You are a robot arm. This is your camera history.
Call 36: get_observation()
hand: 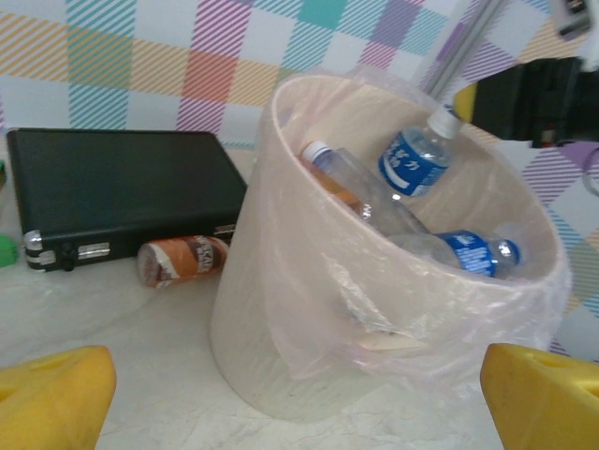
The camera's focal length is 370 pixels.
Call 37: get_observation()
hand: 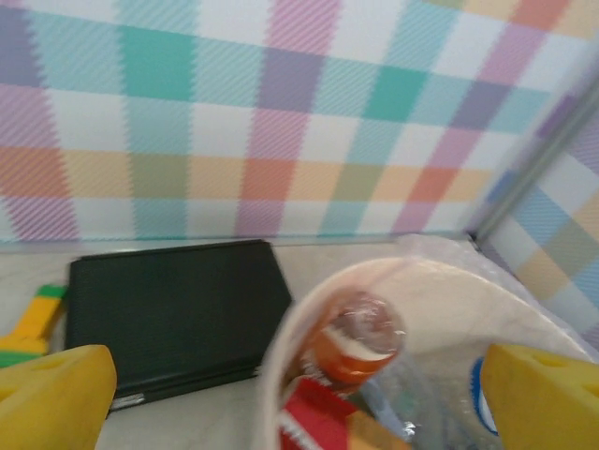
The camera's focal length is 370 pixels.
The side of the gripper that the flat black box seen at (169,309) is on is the left.
